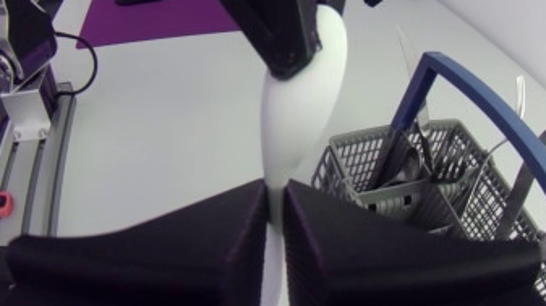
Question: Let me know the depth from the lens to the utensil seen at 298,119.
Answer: 78 millimeters

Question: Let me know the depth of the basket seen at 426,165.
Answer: 313 millimeters

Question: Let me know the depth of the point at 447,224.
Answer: 278 millimeters

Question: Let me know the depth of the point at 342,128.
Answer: 506 millimeters

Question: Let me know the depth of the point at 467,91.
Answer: 223 millimeters

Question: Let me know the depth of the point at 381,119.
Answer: 525 millimeters

